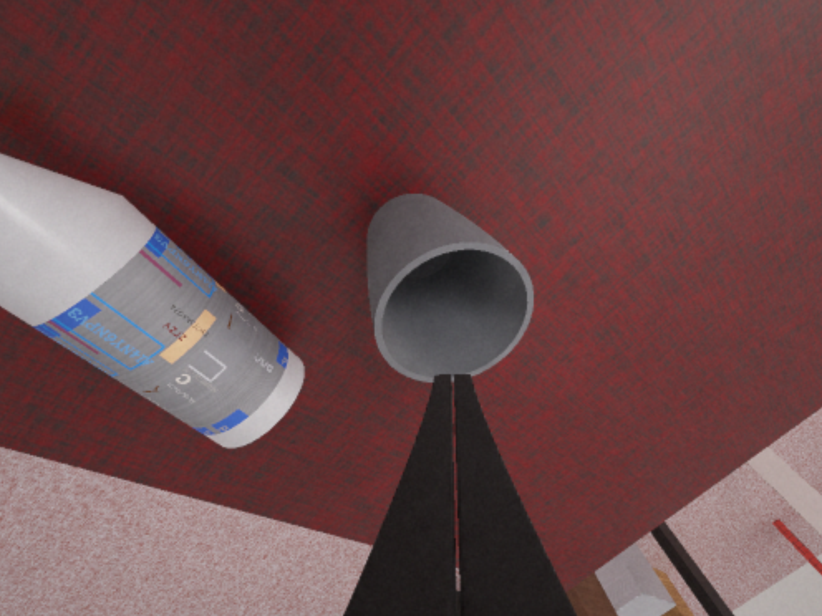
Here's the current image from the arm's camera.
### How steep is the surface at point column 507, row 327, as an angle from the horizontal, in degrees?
approximately 87 deg

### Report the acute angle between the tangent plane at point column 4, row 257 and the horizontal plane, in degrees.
approximately 29 deg

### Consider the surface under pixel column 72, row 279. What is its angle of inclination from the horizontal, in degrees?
approximately 19 deg

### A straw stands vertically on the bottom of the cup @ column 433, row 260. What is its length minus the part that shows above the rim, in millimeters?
approximately 87 millimeters

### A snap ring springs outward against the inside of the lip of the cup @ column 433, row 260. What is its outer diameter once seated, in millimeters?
approximately 70 millimeters

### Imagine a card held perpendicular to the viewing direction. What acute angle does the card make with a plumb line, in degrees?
approximately 55 deg

